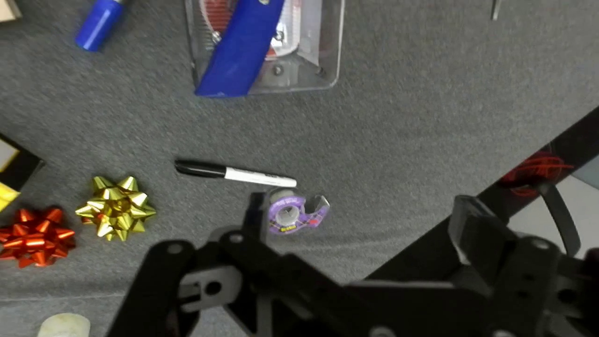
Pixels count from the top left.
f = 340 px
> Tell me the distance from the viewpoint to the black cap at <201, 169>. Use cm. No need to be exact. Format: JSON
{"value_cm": 36}
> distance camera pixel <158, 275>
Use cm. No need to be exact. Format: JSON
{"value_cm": 9}
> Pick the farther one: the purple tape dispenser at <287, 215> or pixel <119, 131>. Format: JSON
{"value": "purple tape dispenser at <287, 215>"}
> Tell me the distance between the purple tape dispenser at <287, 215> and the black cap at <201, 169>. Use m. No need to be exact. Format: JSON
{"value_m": 0.13}
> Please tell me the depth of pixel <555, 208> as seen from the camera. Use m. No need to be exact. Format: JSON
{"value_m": 1.08}
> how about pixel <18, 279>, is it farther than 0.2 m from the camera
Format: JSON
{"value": true}
